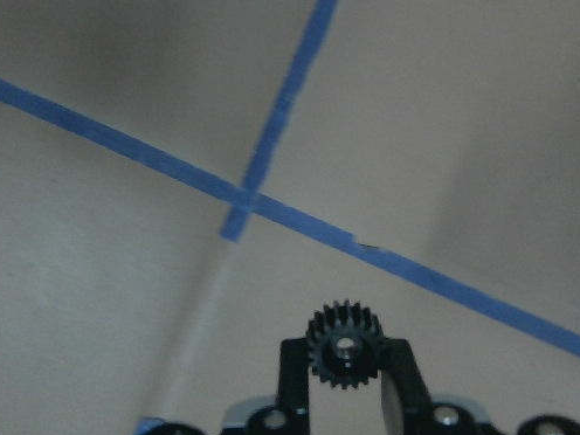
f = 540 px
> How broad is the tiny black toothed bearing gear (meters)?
0.021 m
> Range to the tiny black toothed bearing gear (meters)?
0.147 m
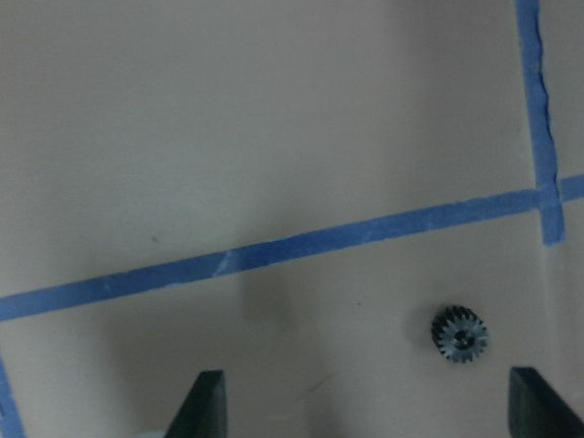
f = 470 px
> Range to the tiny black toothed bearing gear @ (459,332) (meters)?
0.199 m
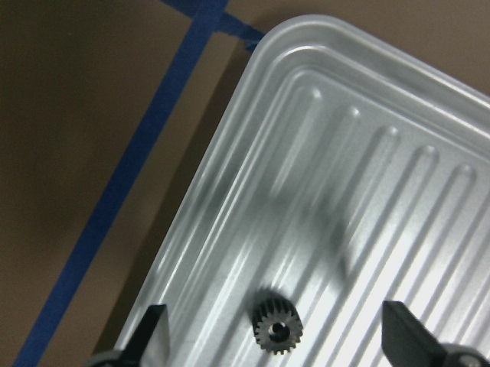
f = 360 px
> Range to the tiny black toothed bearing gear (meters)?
0.156 m
